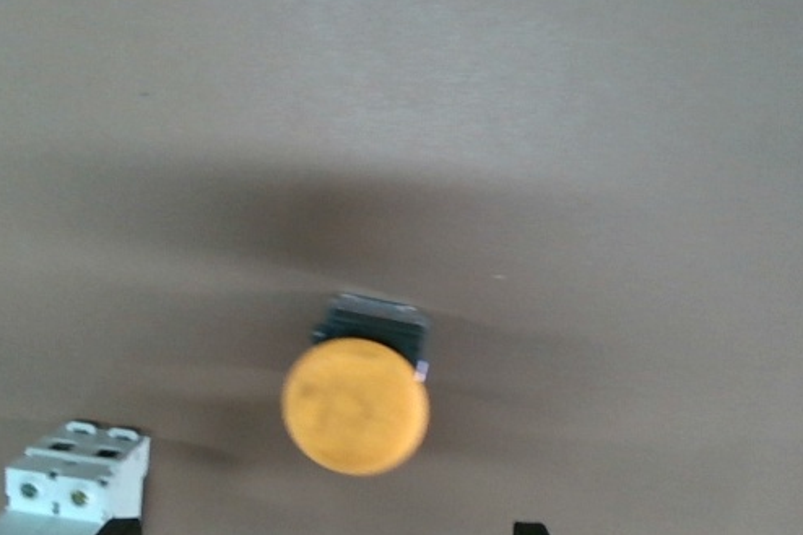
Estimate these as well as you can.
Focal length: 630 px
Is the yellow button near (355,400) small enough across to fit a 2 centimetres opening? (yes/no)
no
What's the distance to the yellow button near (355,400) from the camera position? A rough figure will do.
17 centimetres
